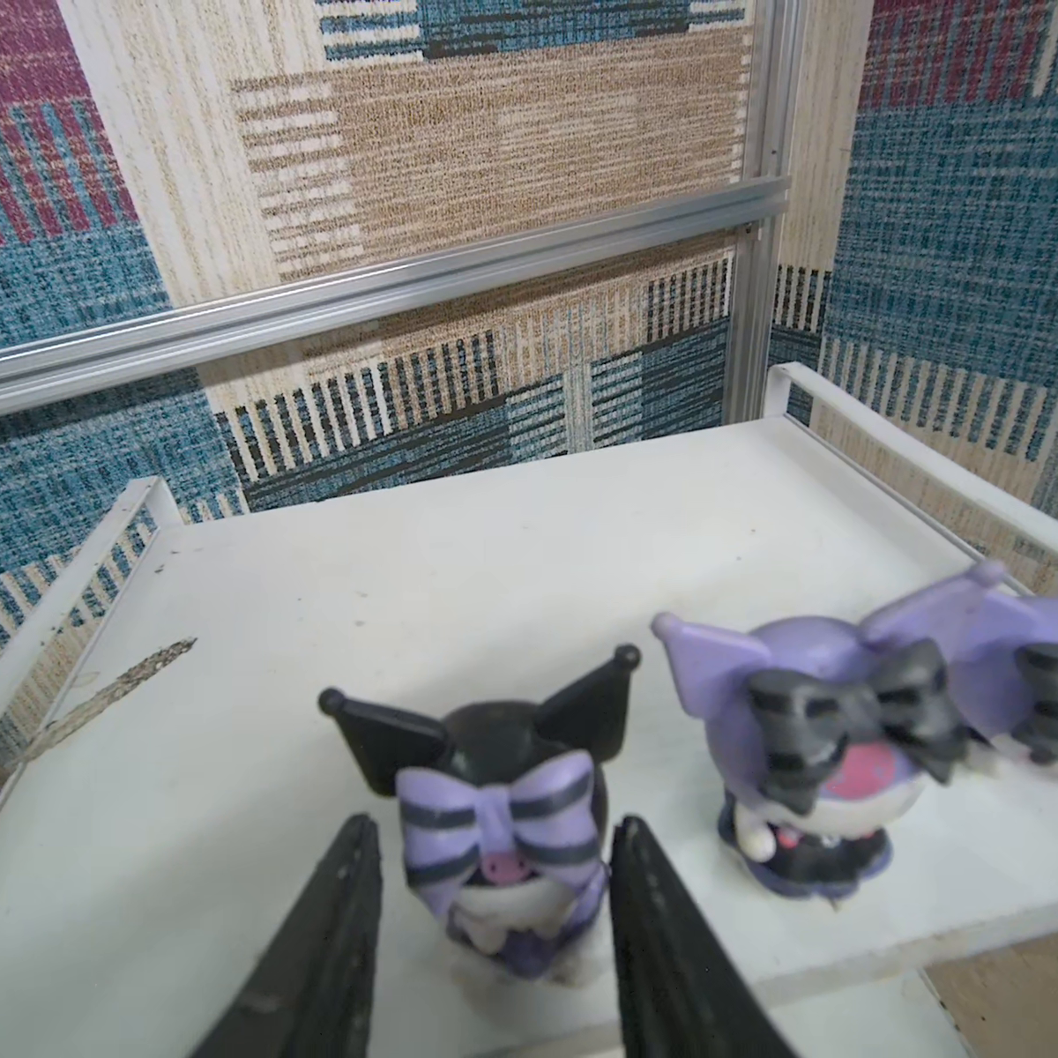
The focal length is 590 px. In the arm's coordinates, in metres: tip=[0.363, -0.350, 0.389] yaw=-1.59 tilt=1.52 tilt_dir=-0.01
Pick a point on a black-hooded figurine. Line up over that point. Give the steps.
Black-hooded figurine: at (492, 733)
Spot straight below the gripper: (504, 853)
Error right in the picture ≈ 0.000 m
Error up in the picture ≈ 0.009 m
Picture right, in the arm's axes = (cos(yaw), sin(yaw)) = (cos(-1.59), sin(-1.59)) = (-0.019, -1.000)
Picture up, in the arm's axes = (-sin(yaw), cos(yaw)) = (1.000, -0.019)
Move = error right · picture right + error up · picture up = 0.000 · (-0.019, -1.000) + 0.009 · (1.000, -0.019) = (0.009, 0.000) m
Target = tip + move = (0.363, -0.350) + (0.009, 0.000) = (0.372, -0.350) m
Length of the move = √(0.009² + 0.000²) = 0.009 m
Lined up to begin with (within 0.02 m)? 0.009 < 0.02, so yes
